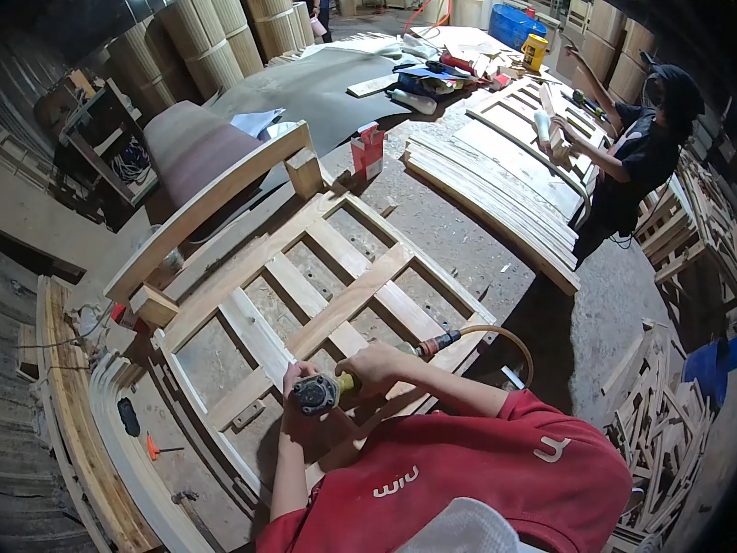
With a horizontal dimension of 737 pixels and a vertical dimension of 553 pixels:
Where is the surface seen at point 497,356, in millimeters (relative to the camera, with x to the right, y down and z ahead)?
(612, 369, 1192)

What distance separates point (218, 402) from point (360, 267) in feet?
1.449

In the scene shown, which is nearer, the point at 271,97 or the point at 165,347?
the point at 165,347

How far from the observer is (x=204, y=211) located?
557mm

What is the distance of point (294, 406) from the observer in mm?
394

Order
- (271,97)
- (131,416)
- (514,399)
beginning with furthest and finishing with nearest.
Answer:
(271,97), (131,416), (514,399)

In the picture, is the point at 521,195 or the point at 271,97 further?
the point at 271,97

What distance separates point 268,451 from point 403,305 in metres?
0.429

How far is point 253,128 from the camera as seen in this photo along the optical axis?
0.868 m

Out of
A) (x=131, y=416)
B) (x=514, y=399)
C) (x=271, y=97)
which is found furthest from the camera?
(x=271, y=97)

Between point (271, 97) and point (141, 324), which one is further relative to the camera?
point (271, 97)

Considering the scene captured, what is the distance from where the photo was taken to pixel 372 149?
66.4 centimetres

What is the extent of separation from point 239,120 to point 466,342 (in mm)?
1178

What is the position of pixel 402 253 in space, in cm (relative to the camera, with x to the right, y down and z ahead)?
(7.6, -5.1, 63.7)

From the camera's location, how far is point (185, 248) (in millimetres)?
700

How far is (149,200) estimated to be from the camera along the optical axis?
163.3cm

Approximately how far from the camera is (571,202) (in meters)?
0.761

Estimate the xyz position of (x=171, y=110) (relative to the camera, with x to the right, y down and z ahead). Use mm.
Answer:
(-851, -753, 866)

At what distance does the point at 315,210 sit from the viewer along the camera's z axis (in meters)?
0.693

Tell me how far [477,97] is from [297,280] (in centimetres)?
111.1

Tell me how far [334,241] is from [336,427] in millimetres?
409

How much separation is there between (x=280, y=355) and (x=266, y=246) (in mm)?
272

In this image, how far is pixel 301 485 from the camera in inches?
13.79
